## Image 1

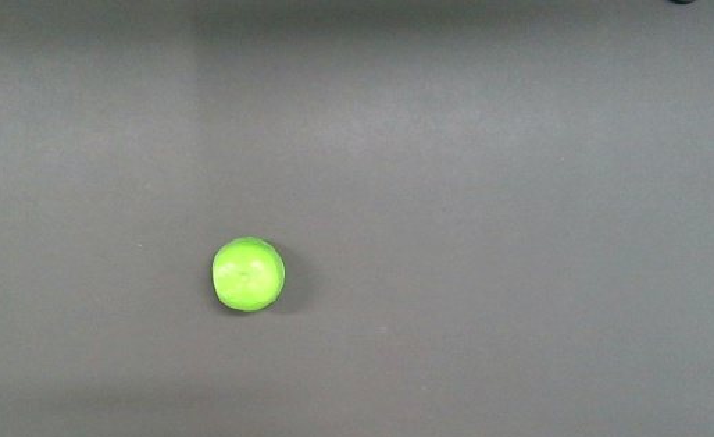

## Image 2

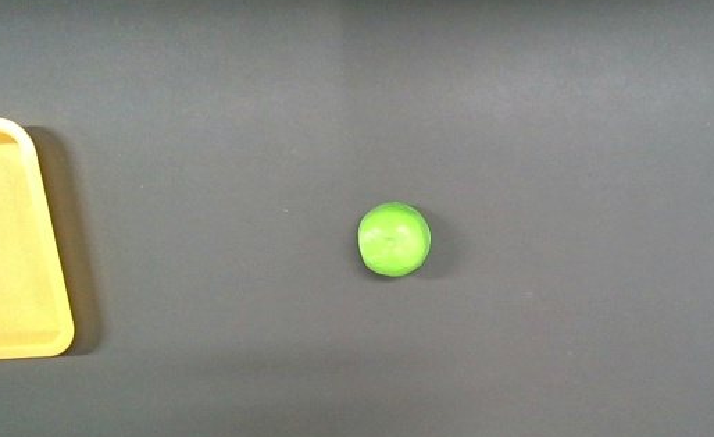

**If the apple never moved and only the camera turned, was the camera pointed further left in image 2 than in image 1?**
yes

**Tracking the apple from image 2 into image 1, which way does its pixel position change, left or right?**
left

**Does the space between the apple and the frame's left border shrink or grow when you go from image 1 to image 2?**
grow

